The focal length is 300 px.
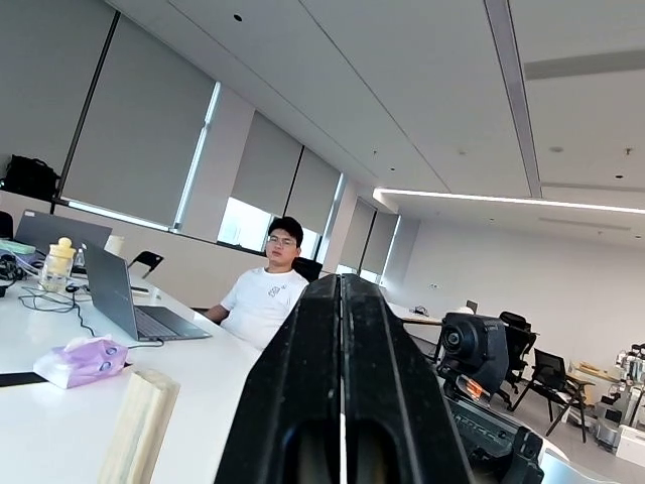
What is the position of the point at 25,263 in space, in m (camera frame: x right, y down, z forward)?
(-1.124, 0.006, 1.109)

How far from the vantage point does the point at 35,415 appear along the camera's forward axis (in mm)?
474

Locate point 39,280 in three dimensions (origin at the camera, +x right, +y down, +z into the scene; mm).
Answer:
(-1030, 66, 1068)

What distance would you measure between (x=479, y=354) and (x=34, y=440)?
0.598 meters

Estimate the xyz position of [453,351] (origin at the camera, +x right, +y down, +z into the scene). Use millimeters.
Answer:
(103, 77, 265)

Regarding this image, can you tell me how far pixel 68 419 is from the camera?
49.0 centimetres

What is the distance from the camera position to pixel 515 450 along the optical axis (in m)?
0.186

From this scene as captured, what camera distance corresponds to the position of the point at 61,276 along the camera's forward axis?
1.066 m

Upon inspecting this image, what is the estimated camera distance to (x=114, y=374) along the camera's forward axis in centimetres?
65.0

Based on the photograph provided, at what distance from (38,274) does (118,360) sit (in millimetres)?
782

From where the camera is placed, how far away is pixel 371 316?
0.068 metres

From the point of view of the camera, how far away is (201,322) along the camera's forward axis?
1.168m

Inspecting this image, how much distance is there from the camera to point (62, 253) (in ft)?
3.462

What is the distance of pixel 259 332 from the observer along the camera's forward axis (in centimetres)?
139.8

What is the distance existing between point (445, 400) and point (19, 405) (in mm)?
708

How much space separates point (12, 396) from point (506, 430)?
0.720 m

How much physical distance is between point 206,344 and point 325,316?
1.023 meters

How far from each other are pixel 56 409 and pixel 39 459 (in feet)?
0.410
